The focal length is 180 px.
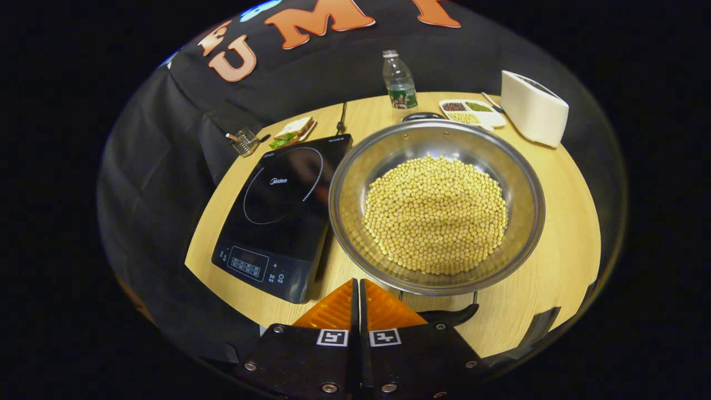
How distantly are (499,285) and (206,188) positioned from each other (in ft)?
4.304

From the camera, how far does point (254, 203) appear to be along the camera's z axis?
321 millimetres

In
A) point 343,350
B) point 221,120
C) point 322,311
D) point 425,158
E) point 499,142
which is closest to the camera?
point 343,350

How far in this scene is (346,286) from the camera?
0.401ft

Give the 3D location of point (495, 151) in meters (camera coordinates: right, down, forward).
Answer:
(0.196, -0.101, 0.177)

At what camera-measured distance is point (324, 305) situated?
9.9 centimetres

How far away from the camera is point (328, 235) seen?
0.870ft

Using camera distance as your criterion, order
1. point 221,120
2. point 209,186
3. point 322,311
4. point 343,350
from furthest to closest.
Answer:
point 209,186 > point 221,120 > point 322,311 > point 343,350

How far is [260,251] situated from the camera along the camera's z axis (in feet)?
0.829

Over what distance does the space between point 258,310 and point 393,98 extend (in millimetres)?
528

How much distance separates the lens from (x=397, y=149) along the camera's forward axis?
0.255m

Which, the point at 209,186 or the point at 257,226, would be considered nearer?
the point at 257,226

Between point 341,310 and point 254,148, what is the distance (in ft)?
2.234

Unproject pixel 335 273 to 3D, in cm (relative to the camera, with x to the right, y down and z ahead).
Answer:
(-2.2, 8.5, 23.6)

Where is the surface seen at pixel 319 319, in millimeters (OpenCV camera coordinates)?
(-18, 63, 84)

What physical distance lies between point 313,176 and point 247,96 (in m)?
0.645

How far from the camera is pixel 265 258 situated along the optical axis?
9.60 inches

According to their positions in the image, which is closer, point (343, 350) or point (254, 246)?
point (343, 350)

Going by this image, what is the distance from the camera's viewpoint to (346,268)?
9.28 inches

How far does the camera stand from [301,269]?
21.7 centimetres

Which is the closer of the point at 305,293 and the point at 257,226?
the point at 305,293

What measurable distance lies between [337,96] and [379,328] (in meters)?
0.775

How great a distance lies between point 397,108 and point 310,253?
0.368 metres
